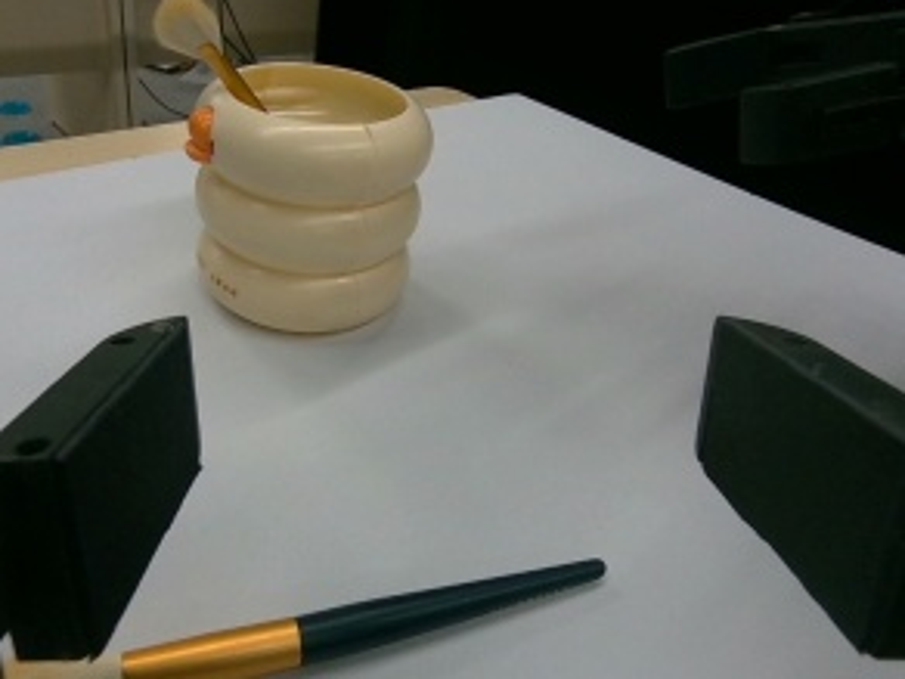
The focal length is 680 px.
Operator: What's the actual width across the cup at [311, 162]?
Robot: 9.4 cm.
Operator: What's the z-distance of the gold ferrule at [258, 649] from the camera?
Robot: 17.8 cm.
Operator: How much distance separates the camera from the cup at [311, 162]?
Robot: 25.4 cm.
